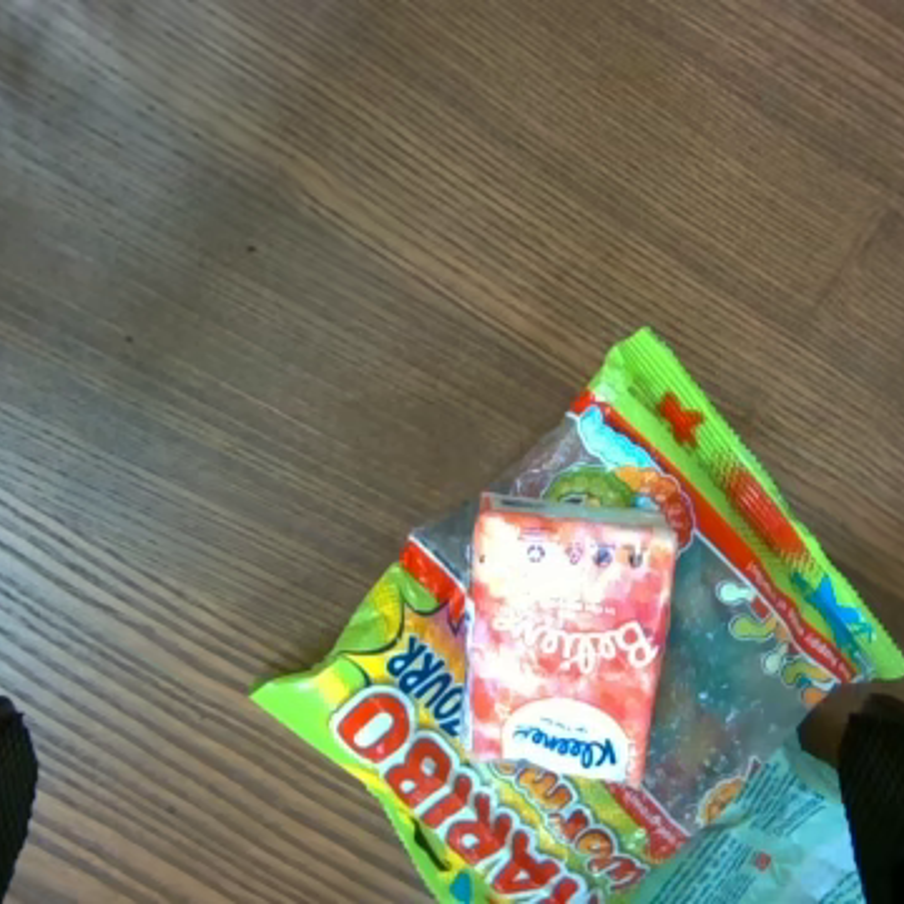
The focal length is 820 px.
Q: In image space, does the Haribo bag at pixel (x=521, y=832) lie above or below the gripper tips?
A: below
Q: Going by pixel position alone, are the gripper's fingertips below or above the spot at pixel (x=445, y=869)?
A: above
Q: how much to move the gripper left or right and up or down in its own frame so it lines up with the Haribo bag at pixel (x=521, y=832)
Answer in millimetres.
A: 25 millimetres right, then 141 millimetres down
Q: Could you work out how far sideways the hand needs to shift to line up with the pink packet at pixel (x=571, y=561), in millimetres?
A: 33 millimetres right
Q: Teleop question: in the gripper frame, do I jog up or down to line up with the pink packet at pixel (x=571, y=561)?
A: down
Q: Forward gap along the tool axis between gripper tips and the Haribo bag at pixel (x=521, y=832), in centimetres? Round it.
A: 10 centimetres
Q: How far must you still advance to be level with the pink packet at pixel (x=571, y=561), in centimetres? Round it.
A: 10 centimetres
